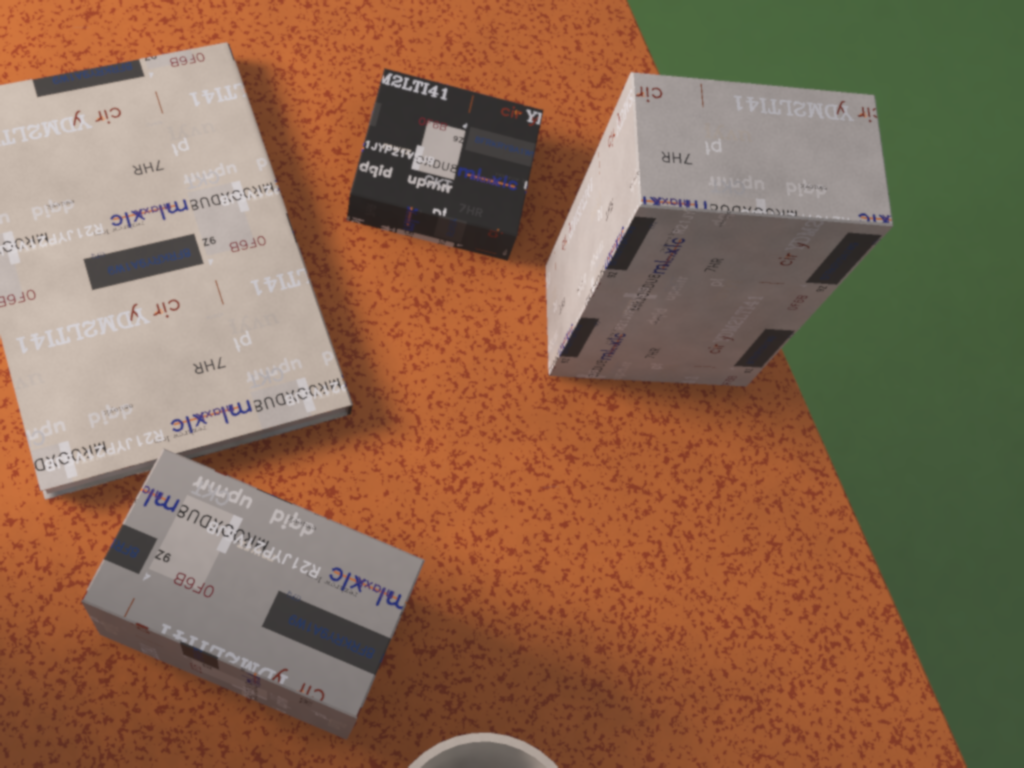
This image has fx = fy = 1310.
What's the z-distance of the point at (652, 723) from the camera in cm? 59.8 cm
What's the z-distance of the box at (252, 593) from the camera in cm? 52.1 cm
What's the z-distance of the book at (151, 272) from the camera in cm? 62.2 cm
